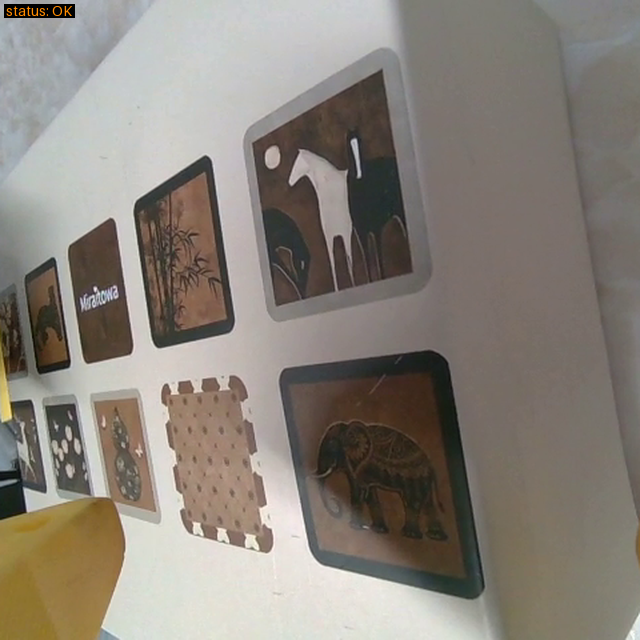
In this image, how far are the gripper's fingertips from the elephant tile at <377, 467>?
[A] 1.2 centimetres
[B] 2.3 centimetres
A

